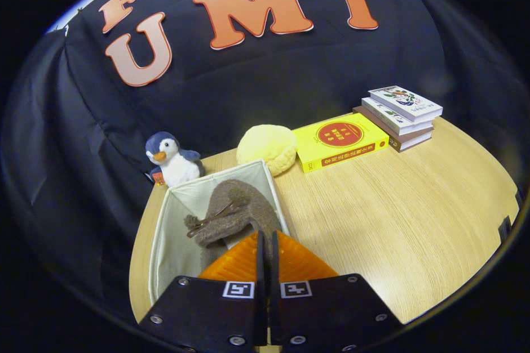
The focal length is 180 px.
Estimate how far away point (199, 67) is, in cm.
53.8
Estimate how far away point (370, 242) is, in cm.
26.2
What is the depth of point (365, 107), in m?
0.60
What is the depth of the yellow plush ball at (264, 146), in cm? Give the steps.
Physical span ~ 15.1 cm
Endpoints: (240, 139), (296, 156)
Span in the image = sqrt((296 - 240)**2 + (156 - 139)**2) = 59 px
Depth = focal length * physical span / span in the image = 180 * 15.1 / 59 = 46.1 cm
